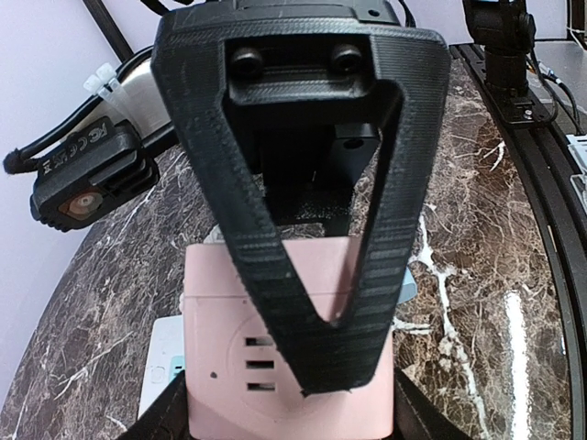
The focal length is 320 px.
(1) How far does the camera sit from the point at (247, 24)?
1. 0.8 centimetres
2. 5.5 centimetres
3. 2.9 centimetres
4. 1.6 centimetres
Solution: 2
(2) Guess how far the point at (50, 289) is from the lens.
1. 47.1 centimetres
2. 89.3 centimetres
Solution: 1
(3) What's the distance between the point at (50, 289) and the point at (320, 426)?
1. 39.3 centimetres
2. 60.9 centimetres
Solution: 2
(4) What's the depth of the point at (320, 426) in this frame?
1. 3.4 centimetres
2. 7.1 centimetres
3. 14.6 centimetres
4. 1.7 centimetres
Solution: 2
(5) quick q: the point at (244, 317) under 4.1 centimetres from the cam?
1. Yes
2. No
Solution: 2
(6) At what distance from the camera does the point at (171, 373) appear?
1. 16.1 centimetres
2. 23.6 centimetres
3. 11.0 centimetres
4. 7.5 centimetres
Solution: 2
